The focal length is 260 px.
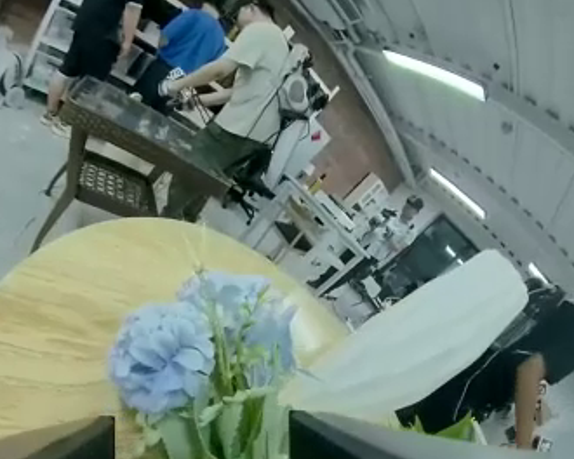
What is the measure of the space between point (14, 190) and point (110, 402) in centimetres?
154.4

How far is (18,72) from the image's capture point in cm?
131.2

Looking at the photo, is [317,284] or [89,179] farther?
[317,284]

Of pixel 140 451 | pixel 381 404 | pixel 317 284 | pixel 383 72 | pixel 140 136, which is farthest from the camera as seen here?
pixel 383 72

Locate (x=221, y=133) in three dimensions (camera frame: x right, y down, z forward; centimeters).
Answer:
(-32.6, -53.0, 140.1)

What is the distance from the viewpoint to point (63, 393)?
0.267 ft

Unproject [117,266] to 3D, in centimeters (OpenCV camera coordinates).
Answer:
(-13.5, 2.6, 18.1)

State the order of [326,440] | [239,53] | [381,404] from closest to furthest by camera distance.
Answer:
[326,440] → [381,404] → [239,53]

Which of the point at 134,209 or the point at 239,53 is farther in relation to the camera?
the point at 239,53

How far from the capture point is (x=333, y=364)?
206mm

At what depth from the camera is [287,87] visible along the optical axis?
4.446ft

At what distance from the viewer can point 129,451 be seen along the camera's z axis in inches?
3.33

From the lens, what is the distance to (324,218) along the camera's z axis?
2040mm

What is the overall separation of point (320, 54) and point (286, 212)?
274.3cm

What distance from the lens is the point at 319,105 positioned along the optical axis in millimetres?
3427

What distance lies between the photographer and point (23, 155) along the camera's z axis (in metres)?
1.127

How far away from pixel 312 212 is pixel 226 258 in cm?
186.7

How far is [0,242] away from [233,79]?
9.171 feet

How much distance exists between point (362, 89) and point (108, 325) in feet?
15.787

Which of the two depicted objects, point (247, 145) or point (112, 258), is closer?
point (112, 258)

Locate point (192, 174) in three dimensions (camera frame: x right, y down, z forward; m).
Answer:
(-0.320, -0.202, 0.895)

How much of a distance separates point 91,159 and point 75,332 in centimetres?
126.0

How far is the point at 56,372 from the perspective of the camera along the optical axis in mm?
86
